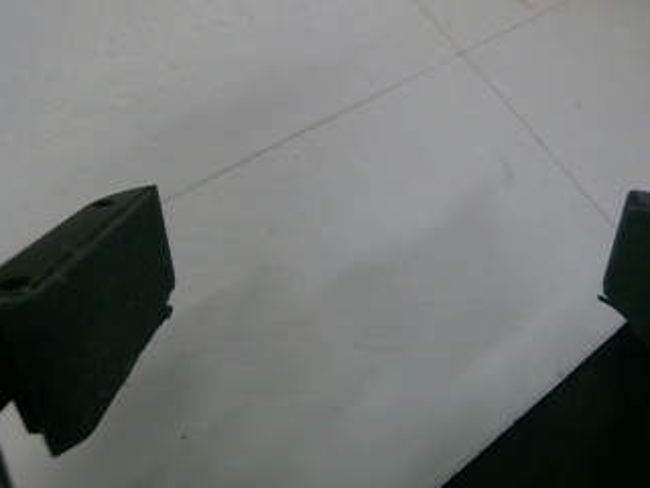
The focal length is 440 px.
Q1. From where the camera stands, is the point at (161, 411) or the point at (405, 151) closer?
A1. The point at (161, 411)

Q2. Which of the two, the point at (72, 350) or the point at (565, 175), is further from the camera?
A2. The point at (565, 175)

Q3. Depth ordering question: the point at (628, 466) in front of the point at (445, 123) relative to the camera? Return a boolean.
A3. True

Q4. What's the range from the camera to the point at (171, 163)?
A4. 5.4 inches

